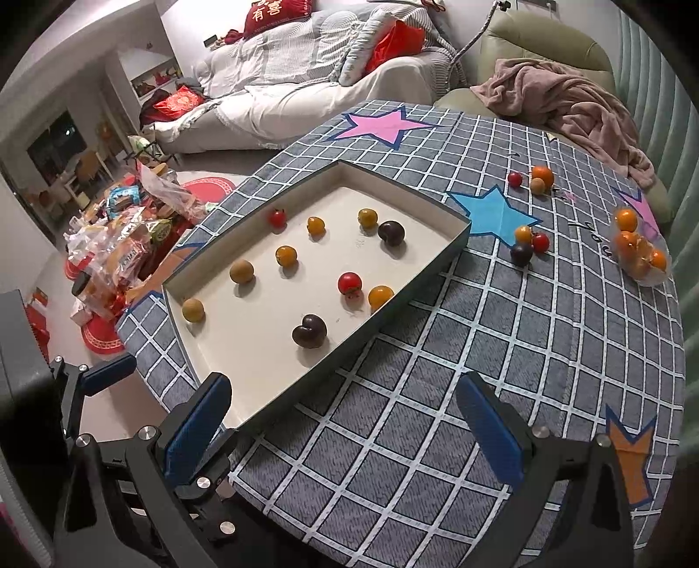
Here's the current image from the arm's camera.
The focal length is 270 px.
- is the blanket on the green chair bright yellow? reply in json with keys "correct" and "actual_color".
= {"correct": false, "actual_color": "dusty pinkish brown"}
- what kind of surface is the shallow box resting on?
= a table with a grey checked cloth
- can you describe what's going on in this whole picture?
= a black gripper with blue pads reaches over a table holding a shallow open box with small round fruit-like items in it, and more of them sit nearby. behind the table there's a sofa with a pale cover and red cushions, plus a green chair with a brownish blanket on it. off to the left, a pile of packaged stuff is heaped near the floor.
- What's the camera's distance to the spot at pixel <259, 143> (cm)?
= 134.3
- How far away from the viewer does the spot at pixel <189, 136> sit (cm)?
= 160.8
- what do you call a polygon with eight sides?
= a polygon with eight sides is called an octagon.
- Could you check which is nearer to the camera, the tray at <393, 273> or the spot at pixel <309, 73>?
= tray at <393, 273>
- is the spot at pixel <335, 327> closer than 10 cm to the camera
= no
